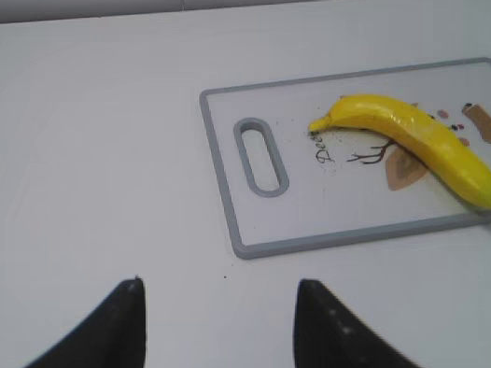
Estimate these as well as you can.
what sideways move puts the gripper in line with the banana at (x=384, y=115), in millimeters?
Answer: right by 169 mm
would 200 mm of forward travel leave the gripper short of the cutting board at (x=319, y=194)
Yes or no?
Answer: yes
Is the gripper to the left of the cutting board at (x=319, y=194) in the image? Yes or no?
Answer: yes
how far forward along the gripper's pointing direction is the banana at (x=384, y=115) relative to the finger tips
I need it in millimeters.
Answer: 362 mm
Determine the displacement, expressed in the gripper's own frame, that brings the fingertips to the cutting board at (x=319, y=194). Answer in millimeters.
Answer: right by 99 mm, then down by 82 mm, then forward by 308 mm
